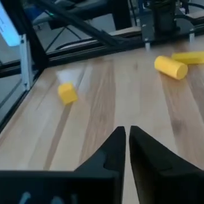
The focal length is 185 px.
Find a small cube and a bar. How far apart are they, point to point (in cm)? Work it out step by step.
Small cube: at (68, 93), depth ≈ 37.4 cm
Bar: at (192, 56), depth ≈ 36.4 cm
Gap across the image ≈ 25.9 cm
Depth gap = 37.4 − 36.4 = 1.0 cm
Distance = √(gap across the image² + depth gap²) = √(25.9² + 1.0²) = 25.9 cm
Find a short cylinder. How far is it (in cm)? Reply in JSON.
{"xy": [170, 67], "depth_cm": 34.5}
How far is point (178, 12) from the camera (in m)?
0.48
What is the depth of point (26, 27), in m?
0.47
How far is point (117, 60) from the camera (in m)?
0.47
